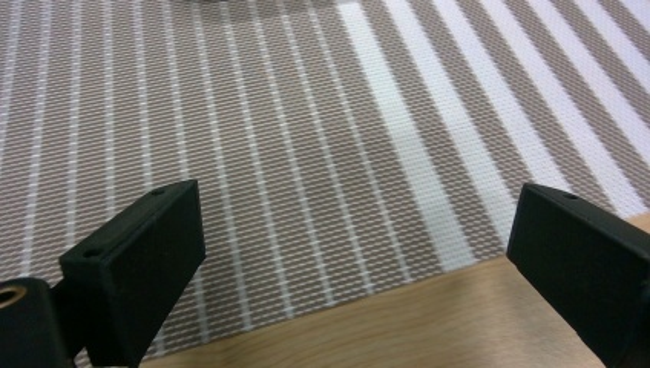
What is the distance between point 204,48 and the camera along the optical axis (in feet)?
0.47

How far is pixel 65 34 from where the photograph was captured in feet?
0.47

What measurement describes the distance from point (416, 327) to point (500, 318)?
0.03 m

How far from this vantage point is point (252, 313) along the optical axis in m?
0.10

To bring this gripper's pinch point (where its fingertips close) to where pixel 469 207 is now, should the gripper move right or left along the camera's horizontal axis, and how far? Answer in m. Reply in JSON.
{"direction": "right", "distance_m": 0.041}

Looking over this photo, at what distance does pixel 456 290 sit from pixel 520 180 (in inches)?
1.92

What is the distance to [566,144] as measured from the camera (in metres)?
0.13

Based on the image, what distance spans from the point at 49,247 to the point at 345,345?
99mm

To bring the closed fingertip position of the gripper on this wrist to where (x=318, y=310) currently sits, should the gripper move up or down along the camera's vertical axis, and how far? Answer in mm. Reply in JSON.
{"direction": "down", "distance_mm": 31}

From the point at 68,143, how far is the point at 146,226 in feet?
0.28

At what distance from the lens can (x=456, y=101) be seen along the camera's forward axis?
134mm

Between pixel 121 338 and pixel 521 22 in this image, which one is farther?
pixel 521 22

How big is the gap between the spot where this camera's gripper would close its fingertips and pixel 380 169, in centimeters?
1.8

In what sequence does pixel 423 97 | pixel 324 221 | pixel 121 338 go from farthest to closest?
pixel 423 97 → pixel 324 221 → pixel 121 338

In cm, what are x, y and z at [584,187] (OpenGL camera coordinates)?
(9.5, -0.1, -12.0)

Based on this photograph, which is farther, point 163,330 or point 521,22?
point 521,22

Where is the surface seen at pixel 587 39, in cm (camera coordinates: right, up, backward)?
(12.0, 6.6, -15.0)

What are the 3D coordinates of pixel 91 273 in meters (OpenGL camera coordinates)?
(-0.040, -0.015, -0.056)

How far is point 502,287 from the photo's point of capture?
10.5cm

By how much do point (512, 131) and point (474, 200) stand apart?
0.117ft

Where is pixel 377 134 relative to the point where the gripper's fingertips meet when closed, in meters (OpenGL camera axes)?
(0.010, 0.027, -0.013)

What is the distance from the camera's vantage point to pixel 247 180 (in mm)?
118

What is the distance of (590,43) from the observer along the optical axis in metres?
0.15

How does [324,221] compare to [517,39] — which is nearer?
[324,221]

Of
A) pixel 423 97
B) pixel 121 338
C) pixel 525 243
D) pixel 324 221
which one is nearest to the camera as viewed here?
pixel 121 338

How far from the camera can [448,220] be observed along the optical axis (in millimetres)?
114

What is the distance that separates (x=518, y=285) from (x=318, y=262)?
6.5 cm
